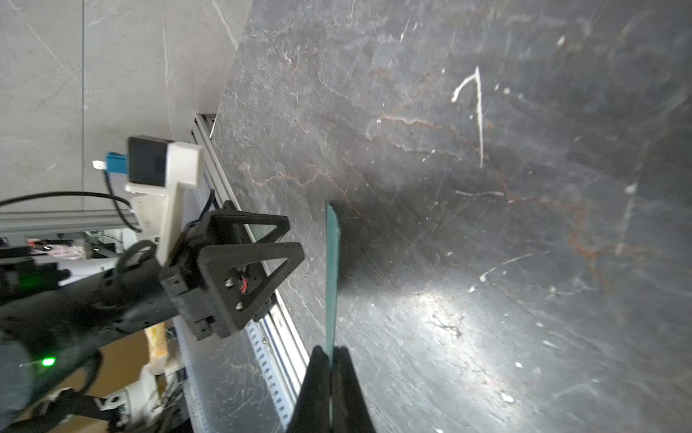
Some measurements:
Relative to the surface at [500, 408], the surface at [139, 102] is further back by 251mm.
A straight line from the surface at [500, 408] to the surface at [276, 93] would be 392mm long.
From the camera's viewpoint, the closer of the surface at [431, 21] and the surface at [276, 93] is the surface at [431, 21].
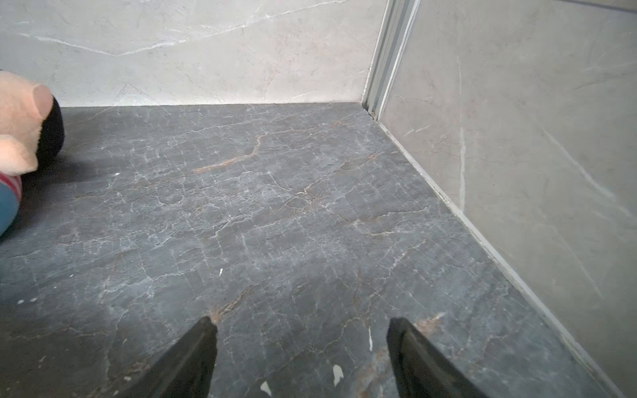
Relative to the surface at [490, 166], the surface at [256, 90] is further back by 126mm.
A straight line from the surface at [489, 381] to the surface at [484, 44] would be 334mm long.
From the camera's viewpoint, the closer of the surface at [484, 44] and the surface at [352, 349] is the surface at [352, 349].
